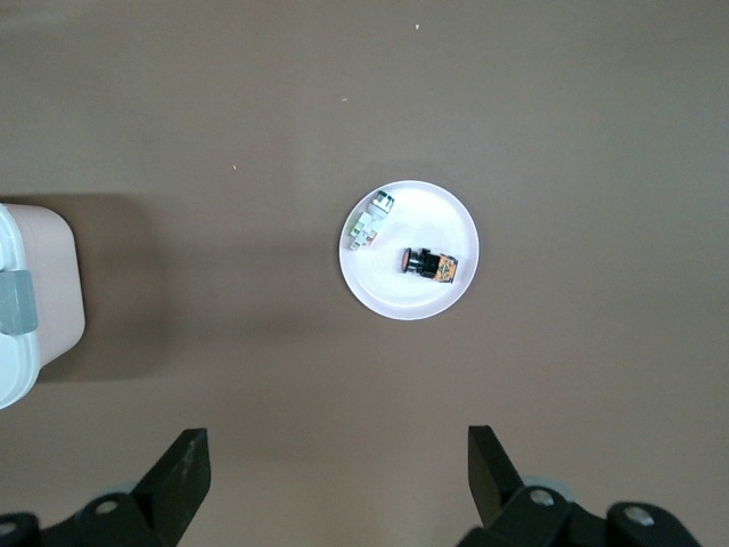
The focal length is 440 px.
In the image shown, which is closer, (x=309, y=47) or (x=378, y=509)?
(x=309, y=47)

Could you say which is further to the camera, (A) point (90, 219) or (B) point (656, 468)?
(B) point (656, 468)

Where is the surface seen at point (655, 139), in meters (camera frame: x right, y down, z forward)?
(0.383, -0.180, 0.579)

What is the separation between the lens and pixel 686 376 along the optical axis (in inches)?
24.85

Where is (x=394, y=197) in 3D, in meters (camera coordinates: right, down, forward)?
(0.036, -0.101, 0.577)

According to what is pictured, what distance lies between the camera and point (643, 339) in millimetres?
621

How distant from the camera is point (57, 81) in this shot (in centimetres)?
55.6

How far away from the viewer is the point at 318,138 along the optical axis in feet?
1.88

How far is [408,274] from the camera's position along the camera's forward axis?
60.1 cm

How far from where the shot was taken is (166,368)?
0.62 meters

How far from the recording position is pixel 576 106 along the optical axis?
57.1 cm

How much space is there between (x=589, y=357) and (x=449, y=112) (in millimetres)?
393

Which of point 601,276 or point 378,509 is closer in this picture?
point 601,276

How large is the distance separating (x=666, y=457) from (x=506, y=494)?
710 millimetres

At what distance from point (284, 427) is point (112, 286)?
0.31 metres

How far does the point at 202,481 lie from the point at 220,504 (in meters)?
0.59

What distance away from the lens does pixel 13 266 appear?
1.445 ft

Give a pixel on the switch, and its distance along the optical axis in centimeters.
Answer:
(429, 266), 57.1 centimeters
